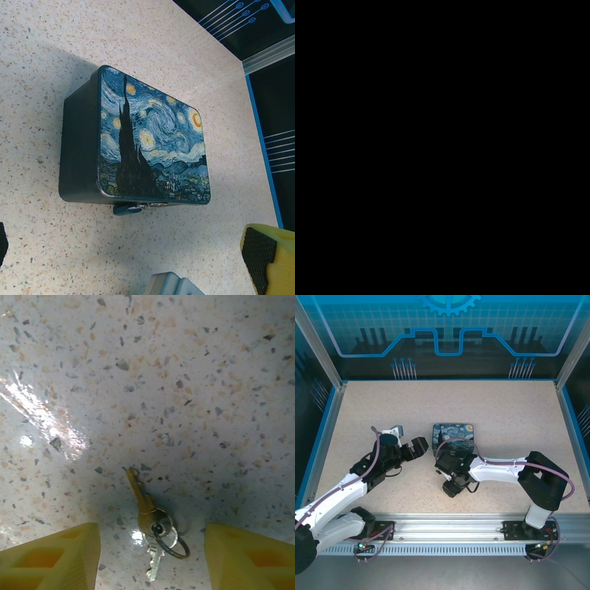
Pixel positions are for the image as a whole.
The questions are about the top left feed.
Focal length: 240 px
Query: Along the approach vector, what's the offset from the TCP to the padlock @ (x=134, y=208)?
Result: 0.139 m
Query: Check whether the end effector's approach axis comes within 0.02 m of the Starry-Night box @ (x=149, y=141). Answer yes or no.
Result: No
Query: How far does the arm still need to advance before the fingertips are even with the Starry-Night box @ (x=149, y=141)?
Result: 0.155 m
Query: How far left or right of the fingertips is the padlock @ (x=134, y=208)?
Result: 0.014 m to the right
